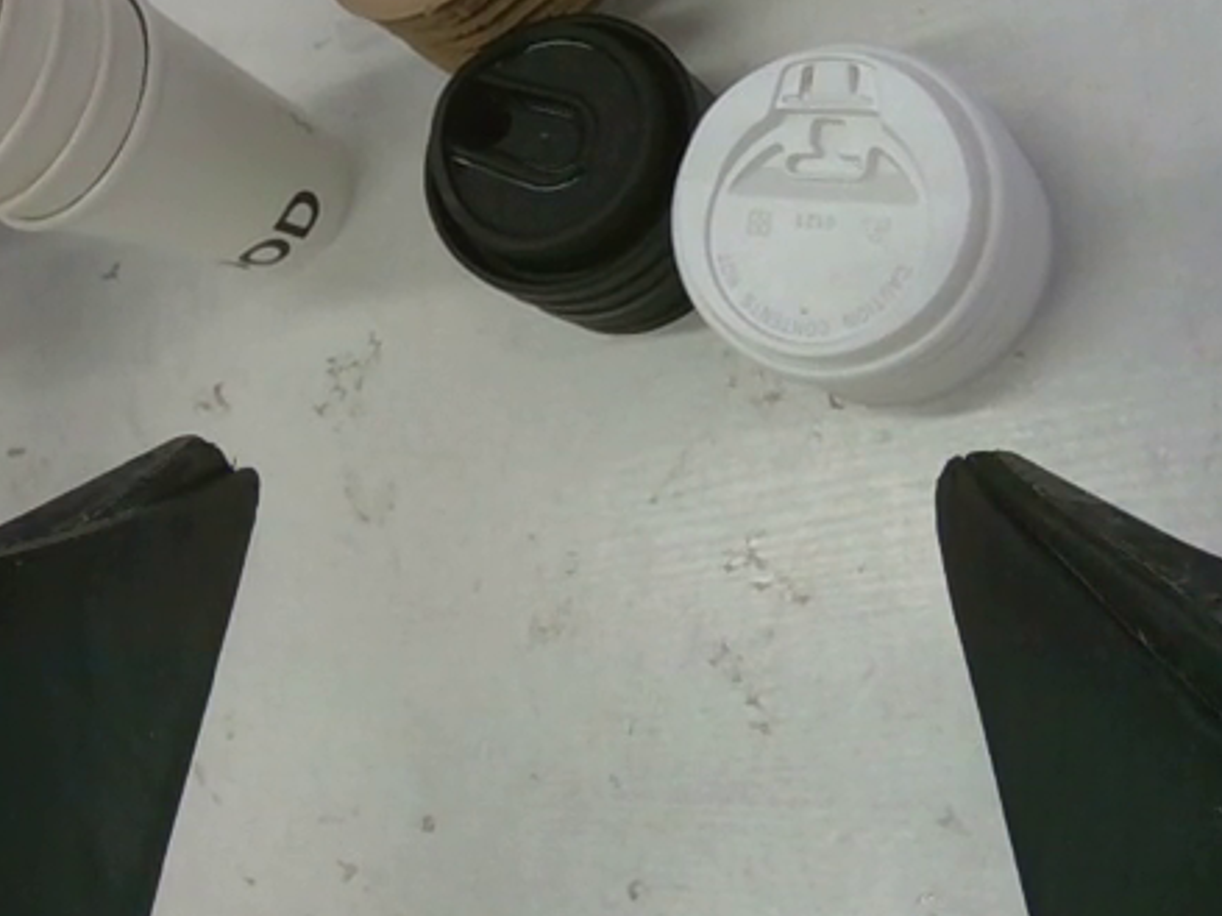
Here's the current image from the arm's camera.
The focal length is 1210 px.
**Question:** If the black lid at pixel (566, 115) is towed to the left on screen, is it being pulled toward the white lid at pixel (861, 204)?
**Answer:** No.

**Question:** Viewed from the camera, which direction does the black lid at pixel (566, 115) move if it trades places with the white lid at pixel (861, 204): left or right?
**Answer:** Right.

